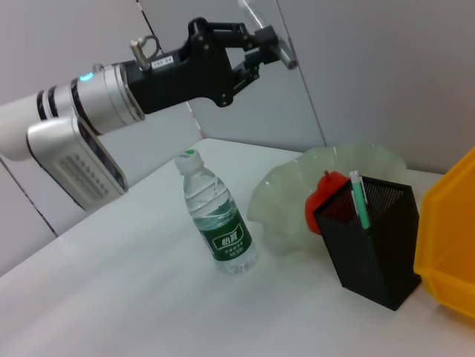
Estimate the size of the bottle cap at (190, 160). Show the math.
Real size: about 2.9 cm
Edges: (177, 167), (199, 156)
Apparent size = sqrt((199 - 177)^2 + (167 - 156)^2) = 25 px
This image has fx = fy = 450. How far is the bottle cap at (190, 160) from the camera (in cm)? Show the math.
Distance from the camera = focal length * real size / apparent size = 450 * 2.9 / 25 = 52.2 cm
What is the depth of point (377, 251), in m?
0.422
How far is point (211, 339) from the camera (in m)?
0.524
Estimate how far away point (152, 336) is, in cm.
56.8
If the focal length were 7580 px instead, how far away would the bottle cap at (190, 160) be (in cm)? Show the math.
Distance from the camera = focal length * real size / apparent size = 7580 * 2.9 / 25 = 879.3 cm
